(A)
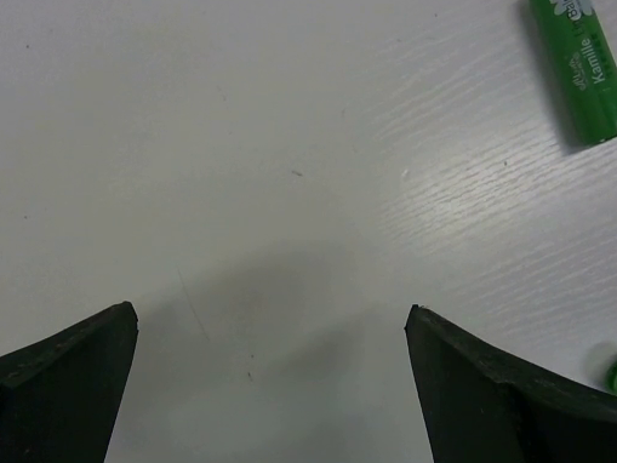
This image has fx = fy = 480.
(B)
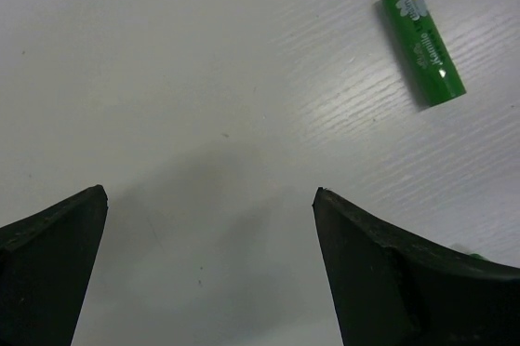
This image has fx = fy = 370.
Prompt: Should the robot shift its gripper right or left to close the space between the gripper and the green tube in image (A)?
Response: Right

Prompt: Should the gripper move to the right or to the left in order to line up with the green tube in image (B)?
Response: Right

